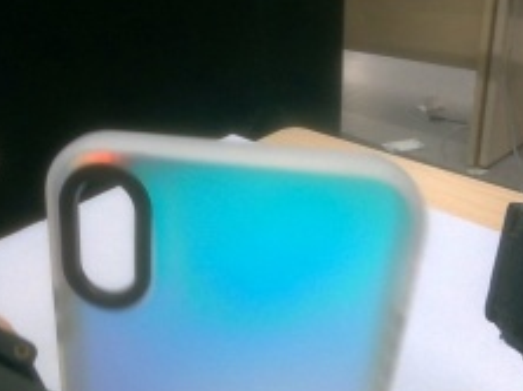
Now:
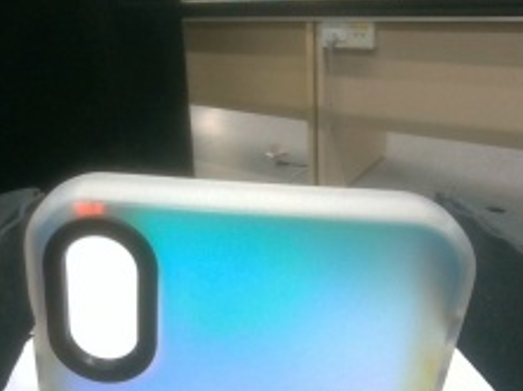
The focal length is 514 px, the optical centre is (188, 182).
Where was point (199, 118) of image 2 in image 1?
[351, 65]
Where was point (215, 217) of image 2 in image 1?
moved
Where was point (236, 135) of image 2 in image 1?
[390, 85]
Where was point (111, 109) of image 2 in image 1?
[258, 50]
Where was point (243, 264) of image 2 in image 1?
moved
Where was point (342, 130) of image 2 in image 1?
[520, 83]
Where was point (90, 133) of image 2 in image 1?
[234, 74]
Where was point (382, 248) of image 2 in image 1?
moved
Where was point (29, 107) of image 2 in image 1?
[176, 44]
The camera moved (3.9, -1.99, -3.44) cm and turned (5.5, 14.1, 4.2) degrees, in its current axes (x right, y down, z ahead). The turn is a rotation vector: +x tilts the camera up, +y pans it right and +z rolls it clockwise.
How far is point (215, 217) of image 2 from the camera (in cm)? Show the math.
In image 1: it moved, so can't triangulate
Depth ≈ 7.1 cm
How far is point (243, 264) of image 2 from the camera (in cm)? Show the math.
In image 1: it moved, so can't triangulate
Depth ≈ 7.2 cm
